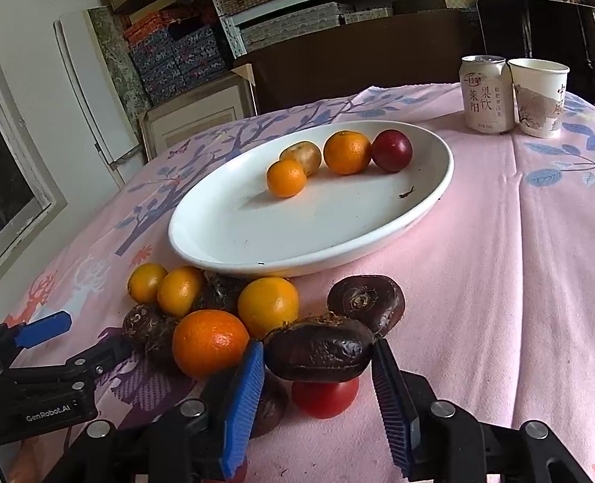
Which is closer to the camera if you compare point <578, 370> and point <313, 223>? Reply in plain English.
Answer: Point <578, 370>, by the look of it.
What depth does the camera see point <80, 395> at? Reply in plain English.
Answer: Roughly 12.0 cm.
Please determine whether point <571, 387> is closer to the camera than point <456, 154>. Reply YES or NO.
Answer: YES
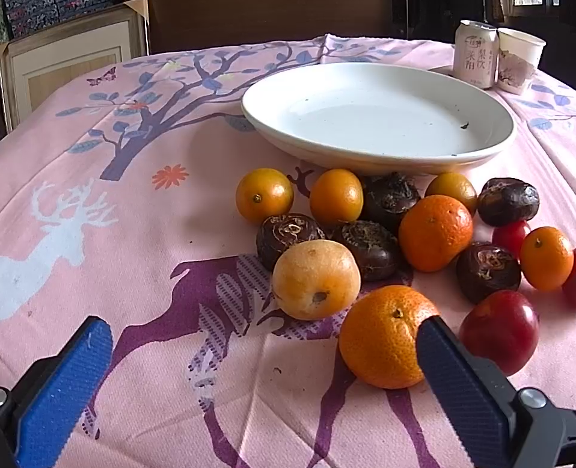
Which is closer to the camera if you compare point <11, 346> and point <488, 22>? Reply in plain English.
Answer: Point <11, 346>, by the look of it.
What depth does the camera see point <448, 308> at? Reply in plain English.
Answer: Roughly 18.9 cm.
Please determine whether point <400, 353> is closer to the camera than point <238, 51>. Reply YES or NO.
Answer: YES
